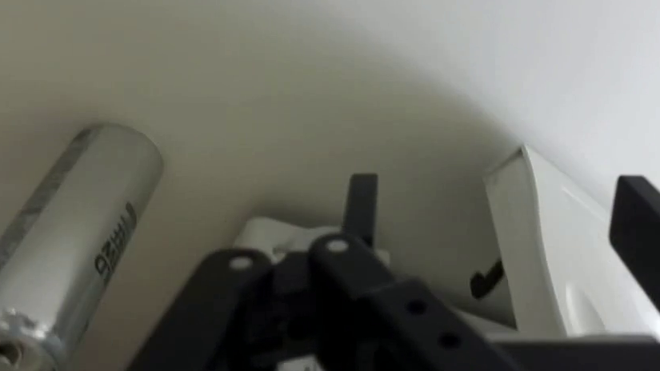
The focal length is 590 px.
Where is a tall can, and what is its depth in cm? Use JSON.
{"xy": [15, 324], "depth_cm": 25.1}
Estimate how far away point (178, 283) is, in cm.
44.8
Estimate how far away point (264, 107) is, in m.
0.36
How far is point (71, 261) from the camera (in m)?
0.28
